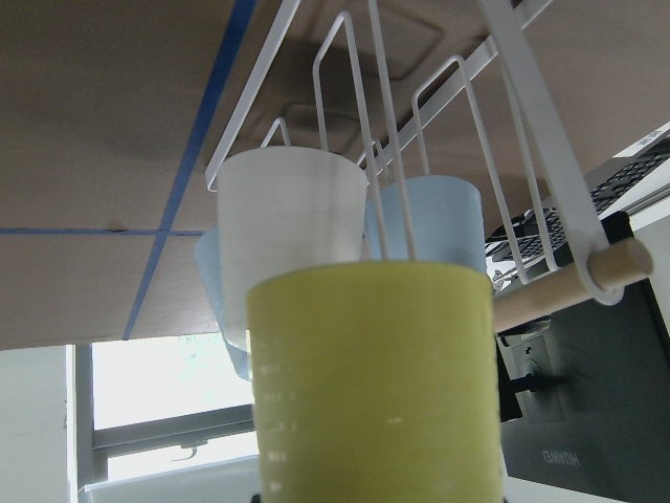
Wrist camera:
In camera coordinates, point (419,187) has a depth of 27 cm.
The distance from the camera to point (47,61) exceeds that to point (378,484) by 14 cm.
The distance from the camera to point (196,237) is 47 cm.
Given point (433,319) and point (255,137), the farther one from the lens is point (255,137).
